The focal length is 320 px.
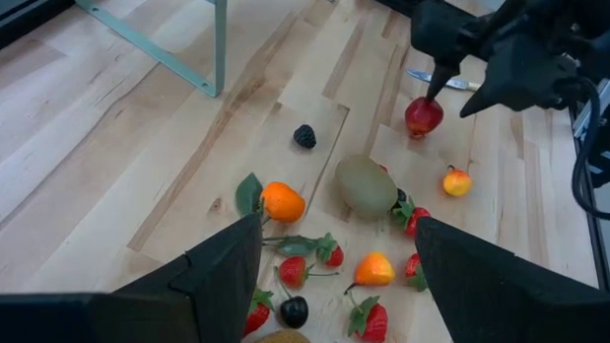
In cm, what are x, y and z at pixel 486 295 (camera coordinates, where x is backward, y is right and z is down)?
(-7.0, 4.1, 2.8)

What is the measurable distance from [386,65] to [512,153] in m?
0.23

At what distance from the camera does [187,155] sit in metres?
0.33

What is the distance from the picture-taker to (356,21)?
517 millimetres

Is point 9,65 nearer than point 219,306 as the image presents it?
No

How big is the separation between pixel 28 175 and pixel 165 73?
16.8 cm

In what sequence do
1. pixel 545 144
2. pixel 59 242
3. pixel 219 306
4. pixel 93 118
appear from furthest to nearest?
pixel 545 144 > pixel 93 118 > pixel 59 242 > pixel 219 306

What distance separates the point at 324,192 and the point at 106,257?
0.680 feet

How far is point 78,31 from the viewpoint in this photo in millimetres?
370

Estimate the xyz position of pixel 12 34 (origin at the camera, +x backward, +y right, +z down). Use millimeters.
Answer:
(-341, -309, -145)

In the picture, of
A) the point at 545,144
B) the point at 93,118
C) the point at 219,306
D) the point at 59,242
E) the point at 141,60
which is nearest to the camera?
the point at 219,306

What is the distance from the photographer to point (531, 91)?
10.46 inches

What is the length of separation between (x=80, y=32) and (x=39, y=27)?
38mm

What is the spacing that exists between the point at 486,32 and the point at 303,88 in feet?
0.69

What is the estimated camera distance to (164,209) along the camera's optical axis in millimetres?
294

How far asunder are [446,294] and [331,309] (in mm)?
220

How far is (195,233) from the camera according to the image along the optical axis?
0.29 meters

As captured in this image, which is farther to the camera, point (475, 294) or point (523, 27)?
point (523, 27)

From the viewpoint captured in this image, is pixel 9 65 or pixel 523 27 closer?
pixel 523 27

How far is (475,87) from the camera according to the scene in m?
0.50

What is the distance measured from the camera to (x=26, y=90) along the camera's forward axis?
0.32m

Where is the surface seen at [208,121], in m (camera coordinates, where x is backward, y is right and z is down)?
(-0.353, -0.106, -0.055)

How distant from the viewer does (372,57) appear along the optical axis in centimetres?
48.2
